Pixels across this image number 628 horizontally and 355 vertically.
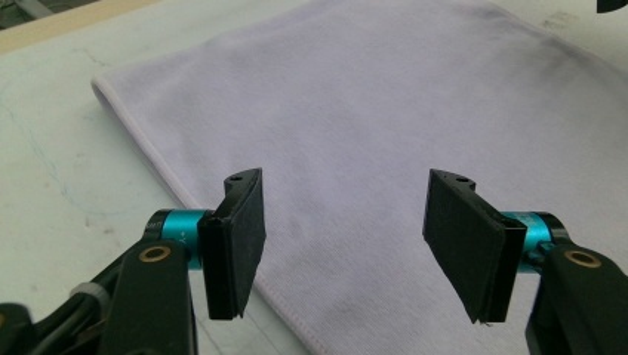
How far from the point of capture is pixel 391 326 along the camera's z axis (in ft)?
0.531

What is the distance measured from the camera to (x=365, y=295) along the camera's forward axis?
0.170 metres

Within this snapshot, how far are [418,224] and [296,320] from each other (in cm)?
9.1

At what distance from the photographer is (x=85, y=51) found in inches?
10.78

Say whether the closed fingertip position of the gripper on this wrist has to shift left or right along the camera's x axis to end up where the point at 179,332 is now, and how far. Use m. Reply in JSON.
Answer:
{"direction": "left", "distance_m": 0.030}

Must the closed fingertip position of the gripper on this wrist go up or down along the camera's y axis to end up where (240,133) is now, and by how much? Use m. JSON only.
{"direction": "up", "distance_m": 0.039}

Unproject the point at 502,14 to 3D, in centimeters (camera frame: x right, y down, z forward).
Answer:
(20.7, -18.0, 35.0)

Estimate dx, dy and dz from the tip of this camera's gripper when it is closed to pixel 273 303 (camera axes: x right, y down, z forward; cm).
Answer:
(-3.1, 5.8, 5.1)

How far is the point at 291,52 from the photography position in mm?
288

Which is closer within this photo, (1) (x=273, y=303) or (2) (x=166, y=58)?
(1) (x=273, y=303)

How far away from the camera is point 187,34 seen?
0.969ft

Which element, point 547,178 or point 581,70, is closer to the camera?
point 547,178

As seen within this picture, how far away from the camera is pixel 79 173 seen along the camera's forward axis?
0.203m

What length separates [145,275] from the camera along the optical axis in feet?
0.200

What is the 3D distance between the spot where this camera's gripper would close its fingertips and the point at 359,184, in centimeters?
9.9

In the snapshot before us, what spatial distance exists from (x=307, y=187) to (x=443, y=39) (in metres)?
0.224

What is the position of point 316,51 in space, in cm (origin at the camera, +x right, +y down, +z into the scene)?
(0.2, -11.5, 29.2)

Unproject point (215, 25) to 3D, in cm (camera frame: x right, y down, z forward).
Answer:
(-9.5, -14.6, 30.6)

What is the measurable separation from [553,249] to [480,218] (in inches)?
0.60

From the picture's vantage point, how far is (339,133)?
0.770 feet

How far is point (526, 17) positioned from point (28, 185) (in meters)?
0.476

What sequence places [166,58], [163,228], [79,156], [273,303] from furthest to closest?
[166,58], [79,156], [273,303], [163,228]

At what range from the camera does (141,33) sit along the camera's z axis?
29.3 centimetres

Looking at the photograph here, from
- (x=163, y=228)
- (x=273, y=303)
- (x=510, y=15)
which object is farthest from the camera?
(x=510, y=15)

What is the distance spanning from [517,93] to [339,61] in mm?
156

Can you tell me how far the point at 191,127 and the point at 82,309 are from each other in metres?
0.185
